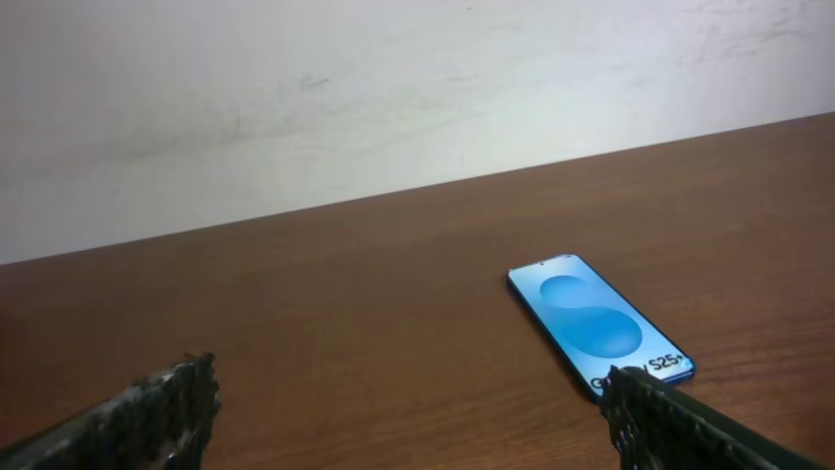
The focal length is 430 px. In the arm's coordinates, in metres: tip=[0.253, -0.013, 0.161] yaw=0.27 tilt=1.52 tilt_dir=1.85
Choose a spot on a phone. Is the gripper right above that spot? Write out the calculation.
Phone: at (604, 337)
Going straight down, the gripper lands: below the image
Gap right in the image: about 0.117 m
Gap up in the image: about 0.175 m
Image right, in the arm's axes = (cos(yaw), sin(yaw)) = (cos(0.27), sin(0.27)) = (0.964, 0.267)
Image up, in the arm's axes = (-sin(yaw), cos(yaw)) = (-0.267, 0.964)
Move = gap right * image right + gap up * image up = 0.117 * (0.964, 0.267) + 0.175 * (-0.267, 0.964) = (0.066, 0.200) m
New position = tip + move = (0.253, -0.013) + (0.066, 0.200) = (0.319, 0.187) m
Distance to move = sqrt(0.066^2 + 0.200^2) = 0.211 m
Lined up (within 0.02 m)? 0.211 >= 0.02, so no
